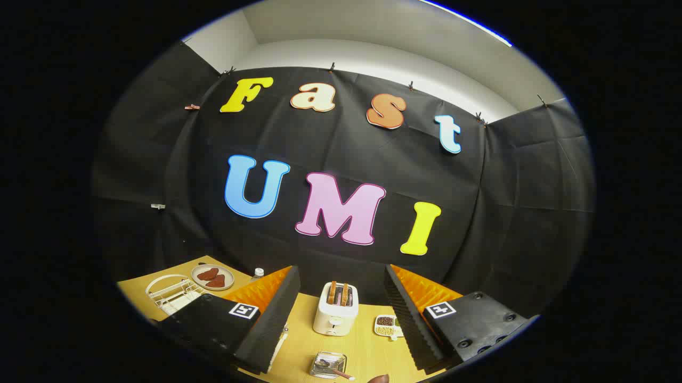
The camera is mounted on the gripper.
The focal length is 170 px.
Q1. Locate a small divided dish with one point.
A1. (386, 326)

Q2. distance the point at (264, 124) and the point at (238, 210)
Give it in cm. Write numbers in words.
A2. forty-eight centimetres

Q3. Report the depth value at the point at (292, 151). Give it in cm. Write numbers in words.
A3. seventy-two centimetres

